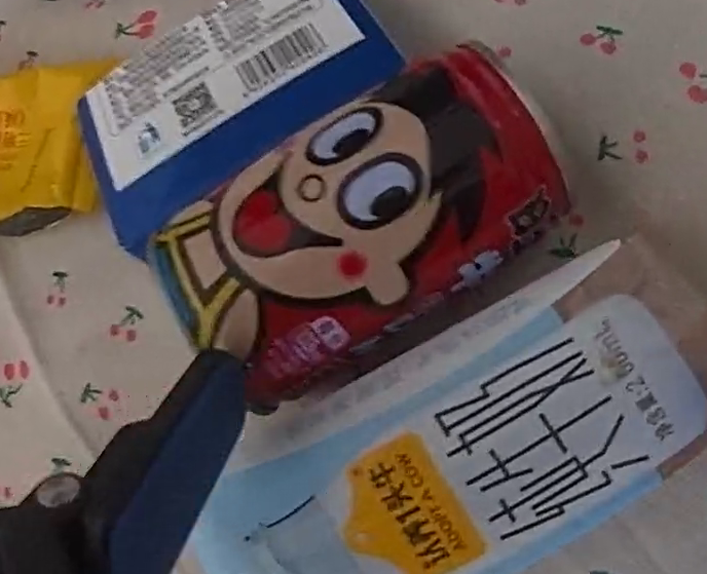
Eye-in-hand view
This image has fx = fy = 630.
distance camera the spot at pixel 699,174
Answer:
13.9 centimetres
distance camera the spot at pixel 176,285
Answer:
12.5 centimetres
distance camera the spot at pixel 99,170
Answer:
16.7 centimetres
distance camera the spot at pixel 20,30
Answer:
22.1 centimetres
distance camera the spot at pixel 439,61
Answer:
12.6 centimetres
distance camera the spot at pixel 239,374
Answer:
11.7 centimetres
